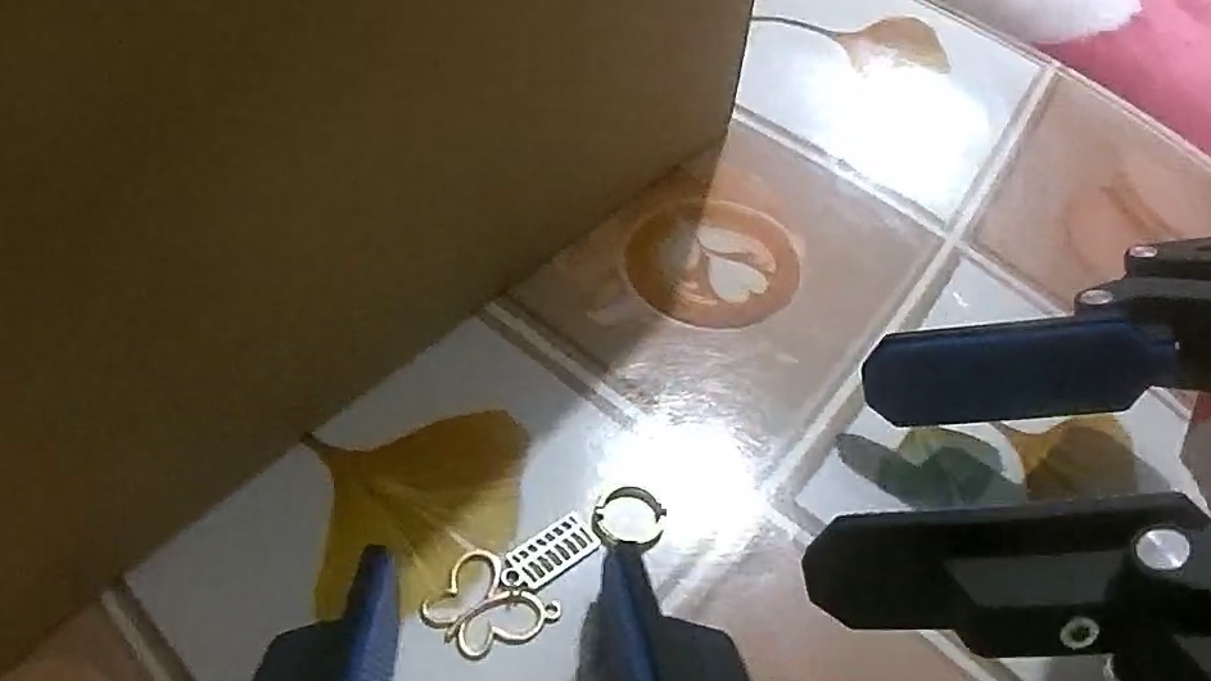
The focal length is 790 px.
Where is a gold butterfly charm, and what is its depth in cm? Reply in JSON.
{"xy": [465, 622], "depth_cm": 12.6}
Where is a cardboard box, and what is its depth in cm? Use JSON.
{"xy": [50, 163], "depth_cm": 7.3}
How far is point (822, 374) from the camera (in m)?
0.155
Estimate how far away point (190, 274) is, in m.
0.100
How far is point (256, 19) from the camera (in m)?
0.082
